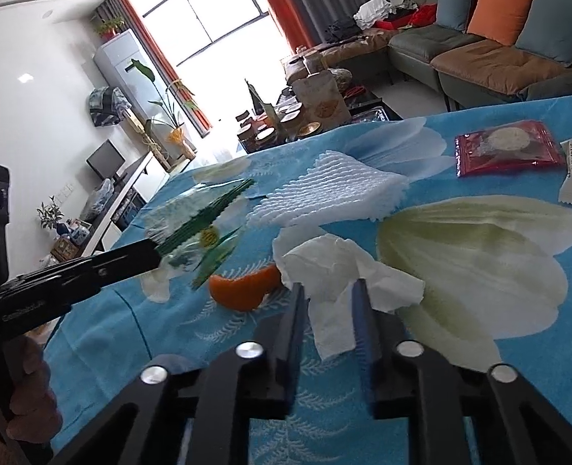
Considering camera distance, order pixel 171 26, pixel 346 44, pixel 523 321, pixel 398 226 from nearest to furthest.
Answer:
pixel 523 321 → pixel 398 226 → pixel 346 44 → pixel 171 26

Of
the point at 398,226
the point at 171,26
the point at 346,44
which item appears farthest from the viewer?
the point at 171,26

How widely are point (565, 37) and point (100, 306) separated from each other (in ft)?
5.098

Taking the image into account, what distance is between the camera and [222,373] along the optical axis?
70 mm

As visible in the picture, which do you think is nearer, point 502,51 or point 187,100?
point 502,51

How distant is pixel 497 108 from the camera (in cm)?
22.0

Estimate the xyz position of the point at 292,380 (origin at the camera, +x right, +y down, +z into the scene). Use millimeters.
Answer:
(1, 38, 74)

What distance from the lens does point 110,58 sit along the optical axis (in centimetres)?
261.2

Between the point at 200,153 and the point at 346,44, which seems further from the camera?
the point at 200,153

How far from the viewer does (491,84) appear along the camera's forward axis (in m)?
0.864

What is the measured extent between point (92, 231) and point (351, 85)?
75.23 inches

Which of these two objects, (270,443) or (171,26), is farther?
(171,26)

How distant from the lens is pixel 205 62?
11.076 feet

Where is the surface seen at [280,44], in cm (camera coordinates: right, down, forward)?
(-12.7, -224.5, 328.3)

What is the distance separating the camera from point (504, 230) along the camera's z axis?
146mm

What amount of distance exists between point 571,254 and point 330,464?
160 mm

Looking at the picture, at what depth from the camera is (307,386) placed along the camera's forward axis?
0.490ft

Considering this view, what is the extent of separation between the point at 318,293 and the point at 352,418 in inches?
2.54

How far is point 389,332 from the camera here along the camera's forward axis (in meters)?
0.085

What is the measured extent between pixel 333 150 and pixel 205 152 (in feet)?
10.320

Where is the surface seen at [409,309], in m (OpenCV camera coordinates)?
(0.063, 0.041, 0.150)

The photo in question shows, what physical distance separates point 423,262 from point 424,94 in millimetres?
2007

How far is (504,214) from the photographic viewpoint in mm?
153
